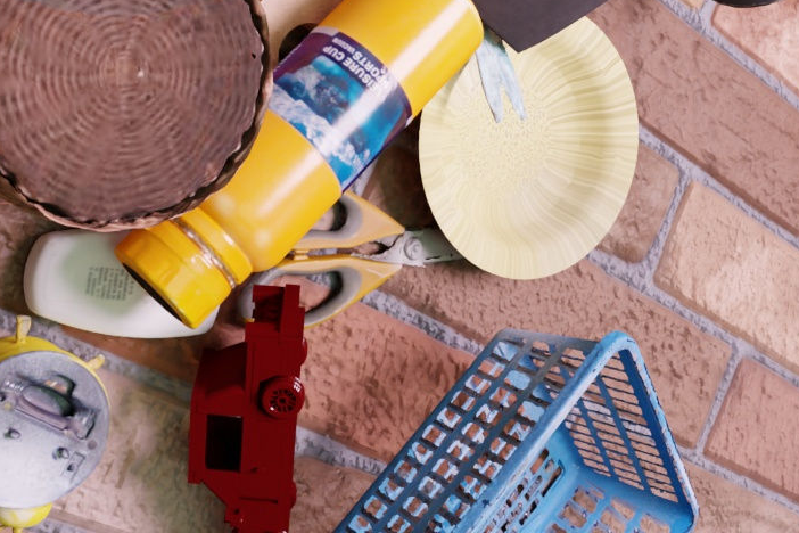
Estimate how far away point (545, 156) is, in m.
0.690
